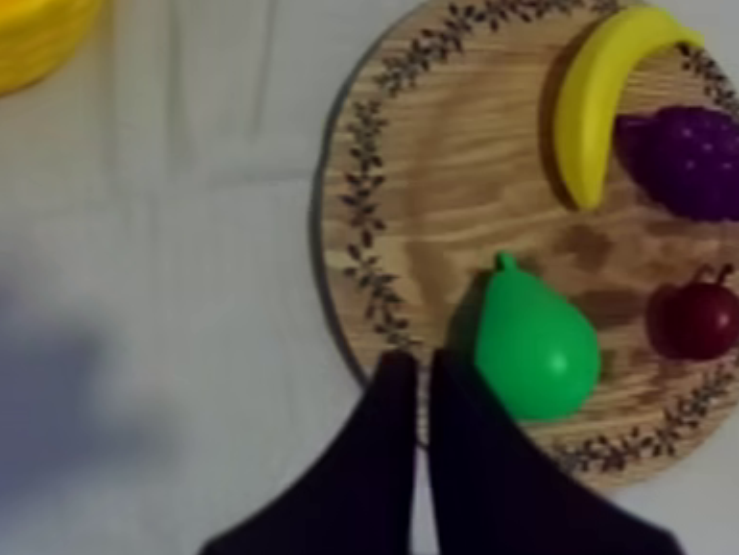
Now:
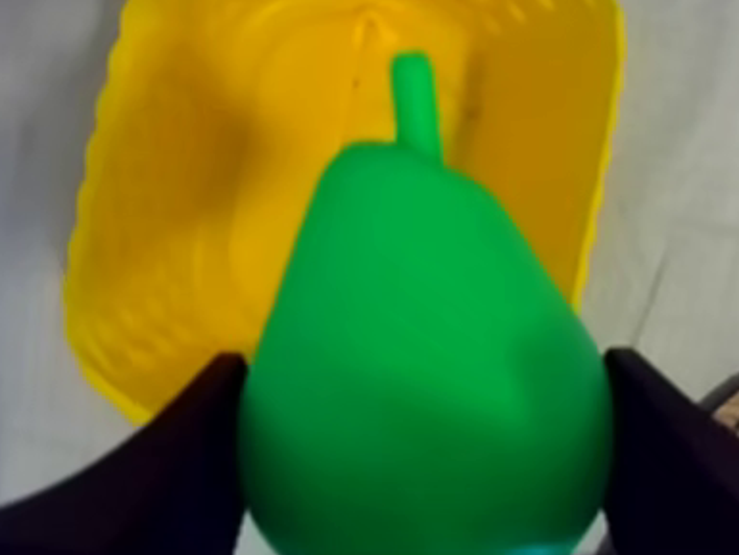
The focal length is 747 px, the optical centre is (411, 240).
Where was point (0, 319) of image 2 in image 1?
out of view
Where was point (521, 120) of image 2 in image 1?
out of view
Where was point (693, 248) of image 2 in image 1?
out of view
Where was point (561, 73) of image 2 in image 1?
out of view
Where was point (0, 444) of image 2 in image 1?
out of view
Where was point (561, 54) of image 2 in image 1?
out of view
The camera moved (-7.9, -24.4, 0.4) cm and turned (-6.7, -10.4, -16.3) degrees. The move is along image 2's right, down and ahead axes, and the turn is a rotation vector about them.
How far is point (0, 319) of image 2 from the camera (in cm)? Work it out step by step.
Same point in image 1: out of view, so can't triangulate
Depth by eye: about 35.7 cm
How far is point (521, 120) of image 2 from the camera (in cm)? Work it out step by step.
Same point in image 1: out of view, so can't triangulate
Depth by eye: about 33.1 cm
